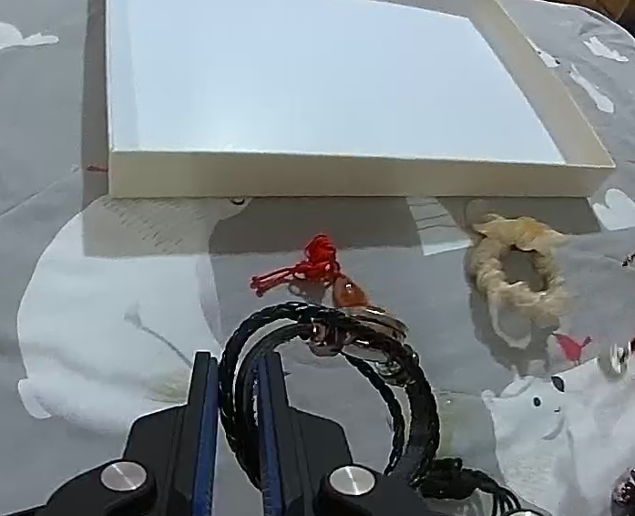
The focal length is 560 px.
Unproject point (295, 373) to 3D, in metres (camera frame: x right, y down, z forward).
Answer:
(-0.009, 0.049, 0.237)

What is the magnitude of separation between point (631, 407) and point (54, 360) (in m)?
0.304

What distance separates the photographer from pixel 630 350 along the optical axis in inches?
12.08

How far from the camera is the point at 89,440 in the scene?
0.635 ft

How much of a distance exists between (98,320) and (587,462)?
0.815 ft

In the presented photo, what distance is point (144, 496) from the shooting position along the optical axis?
7.0 cm

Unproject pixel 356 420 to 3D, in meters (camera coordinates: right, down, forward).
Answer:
(0.018, 0.069, 0.234)

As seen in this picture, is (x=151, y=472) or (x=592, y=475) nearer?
(x=151, y=472)

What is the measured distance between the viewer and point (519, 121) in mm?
400

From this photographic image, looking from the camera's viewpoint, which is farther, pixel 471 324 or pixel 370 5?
pixel 370 5

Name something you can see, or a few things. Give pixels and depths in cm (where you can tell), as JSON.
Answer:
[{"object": "pale braided ring", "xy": [515, 275]}, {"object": "black braided bracelet", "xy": [327, 371]}, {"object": "white box", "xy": [353, 170], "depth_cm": 27.7}]

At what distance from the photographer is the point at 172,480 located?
0.076 meters

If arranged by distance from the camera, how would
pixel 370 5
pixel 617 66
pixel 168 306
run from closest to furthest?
1. pixel 168 306
2. pixel 370 5
3. pixel 617 66

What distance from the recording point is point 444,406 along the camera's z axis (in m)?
0.250

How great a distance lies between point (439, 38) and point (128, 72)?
25.9 centimetres

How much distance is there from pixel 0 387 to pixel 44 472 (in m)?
0.039

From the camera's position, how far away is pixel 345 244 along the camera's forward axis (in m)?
0.283

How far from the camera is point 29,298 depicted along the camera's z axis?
0.216 metres
